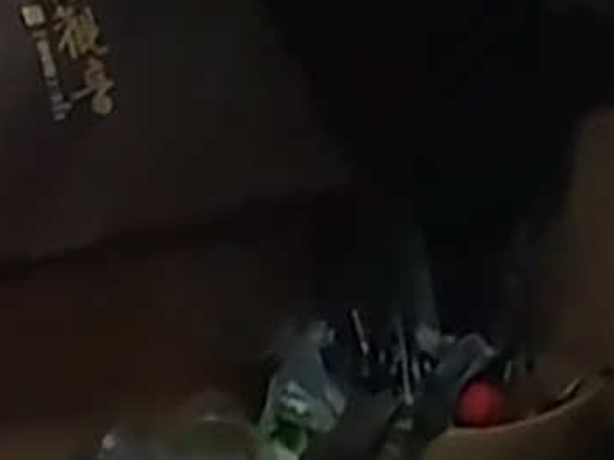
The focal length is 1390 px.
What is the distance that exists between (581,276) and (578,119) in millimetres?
103

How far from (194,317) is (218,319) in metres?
0.02

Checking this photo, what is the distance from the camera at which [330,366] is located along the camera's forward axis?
800 millimetres

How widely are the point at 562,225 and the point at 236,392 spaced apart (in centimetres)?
25.1

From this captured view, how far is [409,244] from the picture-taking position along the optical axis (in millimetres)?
842

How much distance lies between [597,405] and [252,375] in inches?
8.07

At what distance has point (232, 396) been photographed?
84.5cm

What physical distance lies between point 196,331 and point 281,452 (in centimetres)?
9.2

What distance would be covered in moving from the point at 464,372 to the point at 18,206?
10.85 inches

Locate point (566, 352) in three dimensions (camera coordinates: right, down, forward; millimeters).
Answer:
(170, 80, 929)

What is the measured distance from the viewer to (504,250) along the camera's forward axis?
93.7 cm

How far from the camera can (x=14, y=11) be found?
656 millimetres

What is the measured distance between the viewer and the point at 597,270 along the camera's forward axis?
920 mm

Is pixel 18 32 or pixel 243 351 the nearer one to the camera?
pixel 18 32

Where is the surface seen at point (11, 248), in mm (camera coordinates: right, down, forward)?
(-139, 9, 652)

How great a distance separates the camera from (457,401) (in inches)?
30.95

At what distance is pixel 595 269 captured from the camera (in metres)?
0.92

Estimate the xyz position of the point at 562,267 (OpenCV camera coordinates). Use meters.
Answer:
(0.169, 0.024, 0.934)

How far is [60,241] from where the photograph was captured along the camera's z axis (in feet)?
2.17

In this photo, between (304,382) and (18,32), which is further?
(304,382)

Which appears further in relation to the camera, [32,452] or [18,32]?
[32,452]
